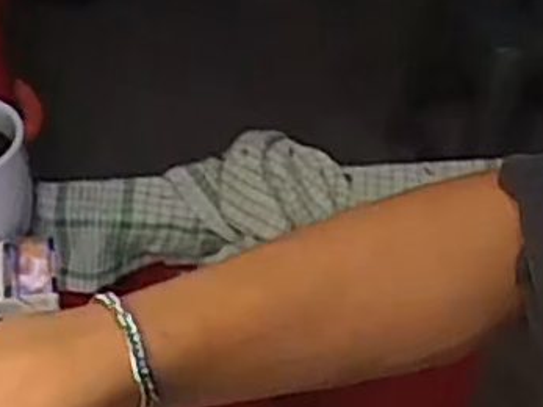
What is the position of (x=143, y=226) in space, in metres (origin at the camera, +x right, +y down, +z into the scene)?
(-0.108, 0.019, 0.790)

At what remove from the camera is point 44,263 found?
24.98 inches

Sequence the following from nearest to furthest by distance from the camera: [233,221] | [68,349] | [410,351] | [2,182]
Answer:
[68,349] < [410,351] < [2,182] < [233,221]

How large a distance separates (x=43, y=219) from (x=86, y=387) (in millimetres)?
500

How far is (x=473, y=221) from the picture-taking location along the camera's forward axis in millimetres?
386

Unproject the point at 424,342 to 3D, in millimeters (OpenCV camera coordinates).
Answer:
(62, 55, 378)

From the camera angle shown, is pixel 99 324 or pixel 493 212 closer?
pixel 99 324

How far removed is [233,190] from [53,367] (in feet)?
1.567

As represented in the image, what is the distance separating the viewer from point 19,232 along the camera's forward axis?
67.1cm

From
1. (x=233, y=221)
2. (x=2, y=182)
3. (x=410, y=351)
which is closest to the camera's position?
(x=410, y=351)

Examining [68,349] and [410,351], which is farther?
[410,351]

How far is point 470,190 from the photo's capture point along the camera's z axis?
40.2 centimetres

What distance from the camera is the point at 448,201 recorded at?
0.395m

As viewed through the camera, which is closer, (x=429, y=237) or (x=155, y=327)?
(x=155, y=327)

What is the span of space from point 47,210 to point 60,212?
0.40 inches

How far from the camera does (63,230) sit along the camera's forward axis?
779 mm

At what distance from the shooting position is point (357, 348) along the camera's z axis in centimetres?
36.3

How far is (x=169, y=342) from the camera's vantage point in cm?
31.5

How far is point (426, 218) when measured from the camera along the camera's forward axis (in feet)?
1.261

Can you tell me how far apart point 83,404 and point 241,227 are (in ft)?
1.575

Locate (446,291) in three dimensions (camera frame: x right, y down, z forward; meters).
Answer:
(0.070, 0.035, 0.373)

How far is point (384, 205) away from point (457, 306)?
2.00 inches
